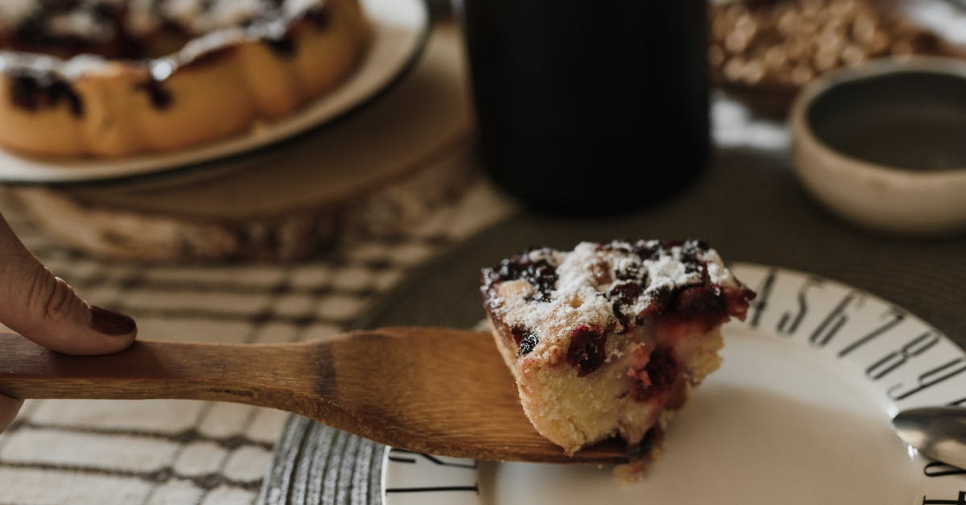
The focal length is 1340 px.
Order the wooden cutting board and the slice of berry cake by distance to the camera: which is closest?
The slice of berry cake
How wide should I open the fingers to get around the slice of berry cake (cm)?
7.6 centimetres
